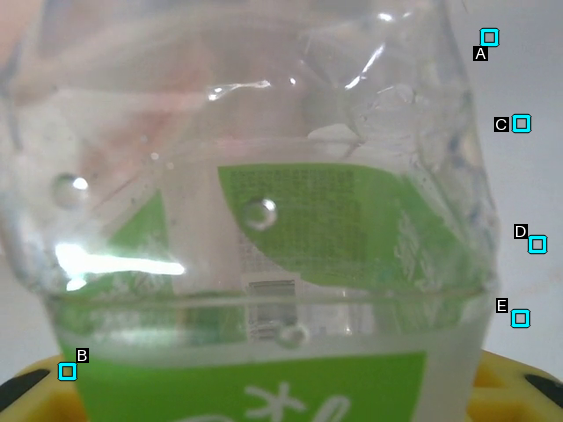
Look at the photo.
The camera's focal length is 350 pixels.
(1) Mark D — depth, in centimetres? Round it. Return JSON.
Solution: {"answer_cm": 32}
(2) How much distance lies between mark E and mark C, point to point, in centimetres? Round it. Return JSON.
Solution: {"answer_cm": 19}
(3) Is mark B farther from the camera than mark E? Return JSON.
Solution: {"answer": false}
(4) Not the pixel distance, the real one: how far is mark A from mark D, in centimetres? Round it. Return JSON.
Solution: {"answer_cm": 22}
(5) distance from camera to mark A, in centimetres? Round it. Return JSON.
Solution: {"answer_cm": 37}
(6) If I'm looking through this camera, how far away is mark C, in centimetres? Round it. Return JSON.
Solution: {"answer_cm": 34}
